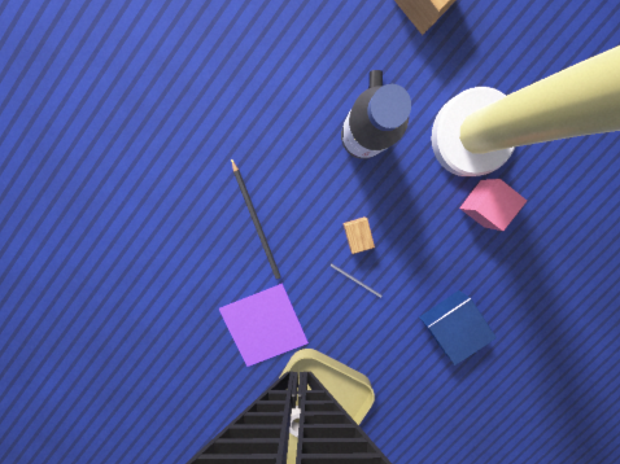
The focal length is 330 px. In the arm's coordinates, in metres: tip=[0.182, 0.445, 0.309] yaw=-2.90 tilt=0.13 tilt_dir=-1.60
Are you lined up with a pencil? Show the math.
Pencil: pixel (256, 220)
Going straight down, the gripper lands at: (305, 261)
Gap right in the image ≈ -0.055 m
Gap up in the image ≈ 0.049 m
Image right, in the arm's axes = (cos(yaw), sin(yaw)) = (cos(-2.90), sin(-2.90)) = (-0.971, -0.239)
Image up, in the arm's axes = (-sin(yaw), cos(yaw)) = (0.239, -0.971)
Move = gap right * image right + gap up * image up = -0.055 * (-0.971, -0.239) + 0.049 * (0.239, -0.971) = (0.065, -0.034) m
Goal = tip + move = (0.182, 0.445) + (0.065, -0.034) = (0.247, 0.411) m
Distance to move = sqrt(0.065^2 + (-0.034)^2) = 0.073 m
Lined up (within 0.02 m)? 0.073 >= 0.02, so no
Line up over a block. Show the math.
Block: pixel (358, 235)
Going straight down, the gripper lands at: (305, 261)
Gap right in the image ≈ 0.060 m
Gap up in the image ≈ 0.033 m
Image right, in the arm's axes = (cos(yaw), sin(yaw)) = (cos(-2.90), sin(-2.90)) = (-0.971, -0.239)
Image up, in the arm's axes = (-sin(yaw), cos(yaw)) = (0.239, -0.971)
Move = gap right * image right + gap up * image up = 0.060 * (-0.971, -0.239) + 0.033 * (0.239, -0.971) = (-0.050, -0.046) m
Goal = tip + move = (0.182, 0.445) + (-0.050, -0.046) = (0.132, 0.399) m
Distance to move = sqrt((-0.050)^2 + (-0.046)^2) = 0.068 m
Lined up before the move (within 0.02 m)? 0.068 >= 0.02, so no
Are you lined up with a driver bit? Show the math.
Driver bit: pixel (356, 280)
Going straight down, the gripper lands at: (305, 261)
Gap right in the image ≈ 0.060 m
Gap up in the image ≈ -0.024 m
Image right, in the arm's axes = (cos(yaw), sin(yaw)) = (cos(-2.90), sin(-2.90)) = (-0.971, -0.239)
Image up, in the arm's axes = (-sin(yaw), cos(yaw)) = (0.239, -0.971)
Move = gap right * image right + gap up * image up = 0.060 * (-0.971, -0.239) + (-0.024) * (0.239, -0.971) = (-0.064, 0.009) m
Goal = tip + move = (0.182, 0.445) + (-0.064, 0.009) = (0.118, 0.454) m
Distance to move = sqrt((-0.064)^2 + 0.009^2) = 0.065 m
Lined up (within 0.02 m)? 0.065 >= 0.02, so no
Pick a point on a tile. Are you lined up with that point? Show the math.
Tile: pixel (263, 324)
Going straight down, the gripper lands at: (305, 261)
Gap right in the image ≈ -0.052 m
Gap up in the image ≈ -0.079 m
Image right, in the arm's axes = (cos(yaw), sin(yaw)) = (cos(-2.90), sin(-2.90)) = (-0.971, -0.239)
Image up, in the arm's axes = (-sin(yaw), cos(yaw)) = (0.239, -0.971)
Move = gap right * image right + gap up * image up = -0.052 * (-0.971, -0.239) + (-0.079) * (0.239, -0.971) = (0.032, 0.089) m
Goal = tip + move = (0.182, 0.445) + (0.032, 0.089) = (0.214, 0.534) m
Distance to move = sqrt(0.032^2 + 0.089^2) = 0.095 m
Lined up (within 0.02 m)? 0.095 >= 0.02, so no
